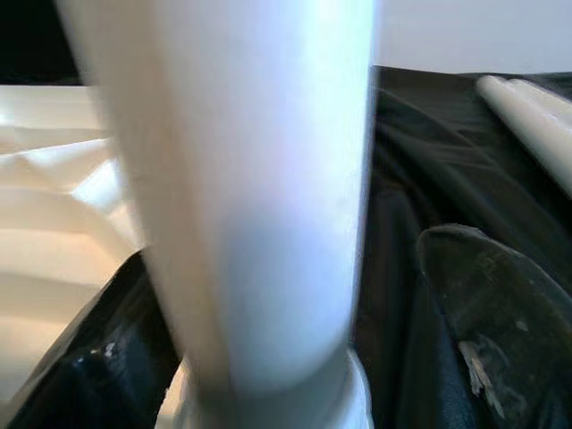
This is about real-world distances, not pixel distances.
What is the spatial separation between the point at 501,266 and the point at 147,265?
0.066 meters

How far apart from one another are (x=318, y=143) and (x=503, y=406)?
56 mm

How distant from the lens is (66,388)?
5.6 centimetres

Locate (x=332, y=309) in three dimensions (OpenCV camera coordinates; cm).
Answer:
(0.8, 1.7, 6.3)

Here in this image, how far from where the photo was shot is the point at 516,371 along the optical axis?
0.063 metres

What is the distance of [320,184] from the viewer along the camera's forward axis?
0.179ft

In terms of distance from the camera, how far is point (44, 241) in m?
0.201

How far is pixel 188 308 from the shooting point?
61 mm

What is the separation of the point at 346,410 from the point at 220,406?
1.08 inches

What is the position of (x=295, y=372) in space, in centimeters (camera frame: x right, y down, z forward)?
(0.2, 2.8, 6.2)

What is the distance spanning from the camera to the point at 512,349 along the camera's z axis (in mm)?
64

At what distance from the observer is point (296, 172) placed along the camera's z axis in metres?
0.052

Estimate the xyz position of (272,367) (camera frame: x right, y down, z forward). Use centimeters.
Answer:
(-0.2, 2.6, 6.0)

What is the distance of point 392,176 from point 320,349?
0.690ft

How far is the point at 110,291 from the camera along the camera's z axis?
0.067 metres

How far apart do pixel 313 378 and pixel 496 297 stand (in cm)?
3.8

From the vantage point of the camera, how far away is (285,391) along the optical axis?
6.2cm

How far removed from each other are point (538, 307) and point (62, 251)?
0.694 feet
